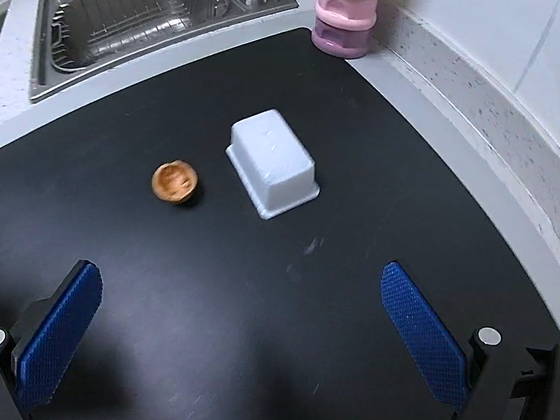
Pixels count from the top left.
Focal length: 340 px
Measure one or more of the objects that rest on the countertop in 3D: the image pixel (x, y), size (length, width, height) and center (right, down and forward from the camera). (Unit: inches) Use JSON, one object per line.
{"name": "white plastic box", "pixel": [276, 170], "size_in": [2.9, 1.9, 1.5], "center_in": [-0.3, -1.4, 10.6]}

